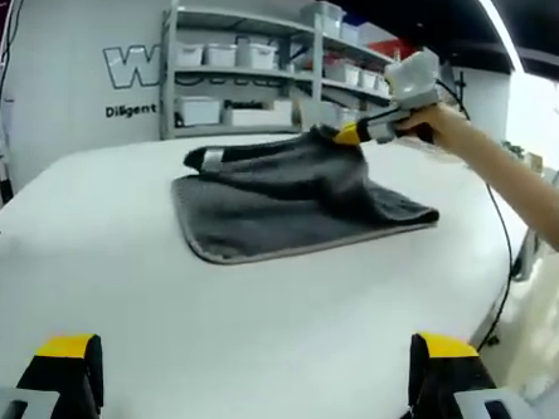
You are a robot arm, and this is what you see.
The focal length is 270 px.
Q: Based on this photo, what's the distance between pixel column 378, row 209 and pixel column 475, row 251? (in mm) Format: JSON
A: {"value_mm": 156}
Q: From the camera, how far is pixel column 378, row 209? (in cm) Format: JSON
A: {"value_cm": 36.6}
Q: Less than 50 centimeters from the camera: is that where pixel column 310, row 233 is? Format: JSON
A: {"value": true}
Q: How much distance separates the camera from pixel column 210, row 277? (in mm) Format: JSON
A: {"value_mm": 219}
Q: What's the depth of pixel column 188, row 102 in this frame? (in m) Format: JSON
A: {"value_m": 2.201}
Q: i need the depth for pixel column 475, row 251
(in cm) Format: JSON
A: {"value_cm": 28.8}
